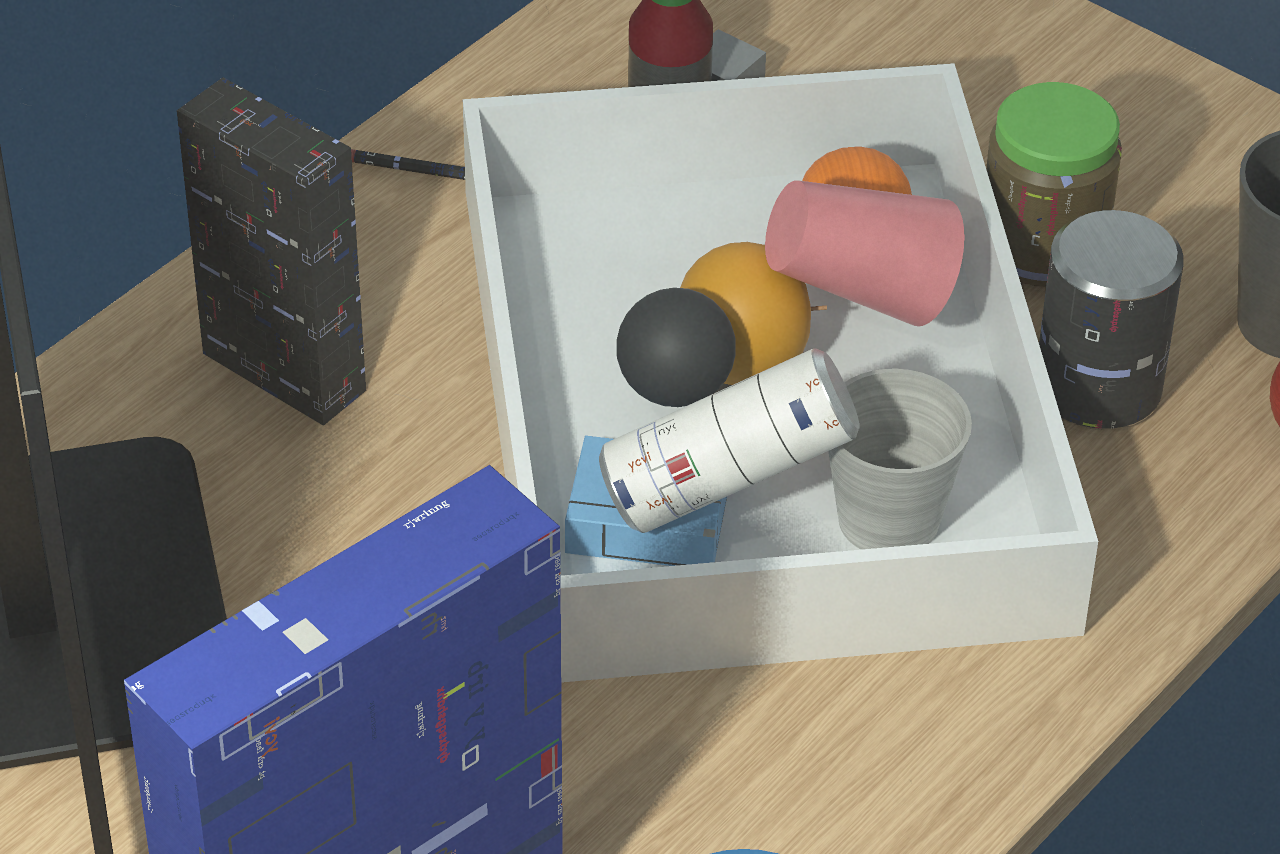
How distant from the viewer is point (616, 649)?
184.2 cm

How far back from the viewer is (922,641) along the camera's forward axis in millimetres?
1869

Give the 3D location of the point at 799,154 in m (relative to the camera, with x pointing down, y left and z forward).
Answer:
(-0.168, -0.098, 2.134)

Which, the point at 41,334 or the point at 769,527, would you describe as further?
the point at 41,334

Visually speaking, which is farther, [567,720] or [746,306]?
[746,306]

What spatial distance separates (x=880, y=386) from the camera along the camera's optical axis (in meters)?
1.913

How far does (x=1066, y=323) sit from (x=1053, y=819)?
0.295 m

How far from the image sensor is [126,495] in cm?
193.5

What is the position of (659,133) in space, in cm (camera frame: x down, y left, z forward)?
(-17.8, -1.2, 210.7)

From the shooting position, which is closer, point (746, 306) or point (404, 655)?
point (404, 655)

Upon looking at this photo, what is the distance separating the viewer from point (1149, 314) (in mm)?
1929

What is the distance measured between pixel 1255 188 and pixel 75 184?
1753 mm

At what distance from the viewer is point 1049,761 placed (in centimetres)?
182.0

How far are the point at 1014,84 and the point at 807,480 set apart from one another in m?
0.384

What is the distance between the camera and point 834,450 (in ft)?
6.143

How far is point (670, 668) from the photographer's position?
185.8 centimetres

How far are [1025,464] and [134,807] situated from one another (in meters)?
0.536
